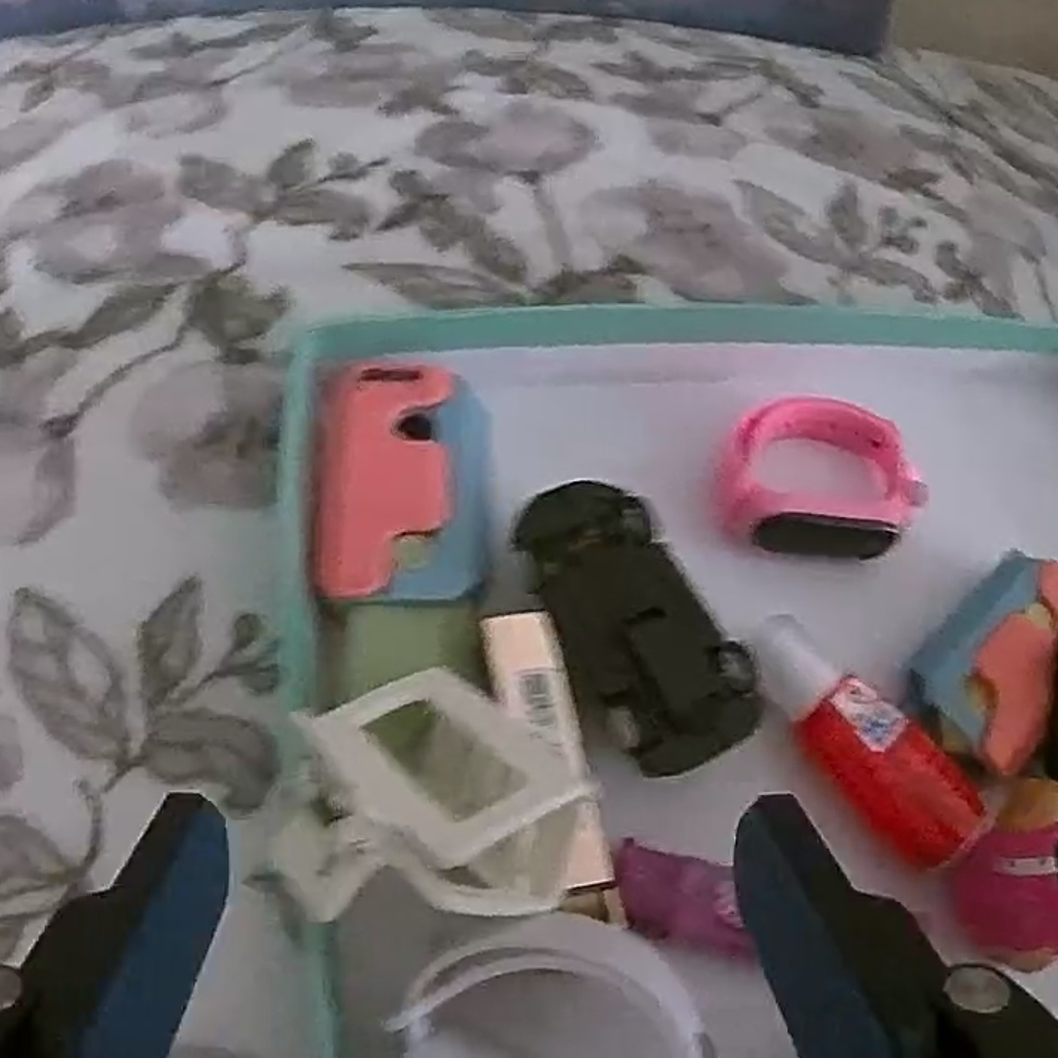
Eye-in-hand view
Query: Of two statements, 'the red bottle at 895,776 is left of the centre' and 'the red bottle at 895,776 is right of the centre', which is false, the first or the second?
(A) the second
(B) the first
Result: (B) the first
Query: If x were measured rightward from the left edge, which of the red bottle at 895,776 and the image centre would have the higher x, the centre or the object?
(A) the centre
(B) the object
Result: (B) the object
